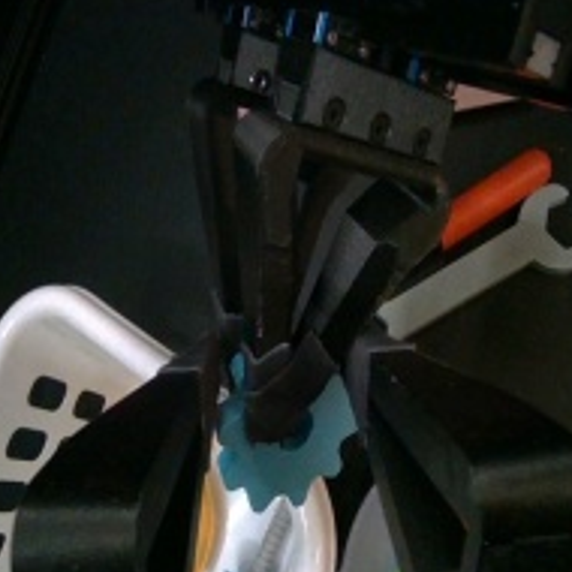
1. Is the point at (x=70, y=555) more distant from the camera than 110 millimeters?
no
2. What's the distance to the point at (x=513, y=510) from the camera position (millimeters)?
The point at (x=513, y=510) sits about 73 millimeters away.
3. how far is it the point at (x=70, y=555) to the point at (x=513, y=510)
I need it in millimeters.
They're about 66 millimeters apart.
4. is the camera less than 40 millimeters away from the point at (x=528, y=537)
no
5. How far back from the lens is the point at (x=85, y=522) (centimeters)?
Around 7.0 centimeters.
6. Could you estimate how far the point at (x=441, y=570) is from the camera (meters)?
Roughly 0.103 meters from the viewpoint.
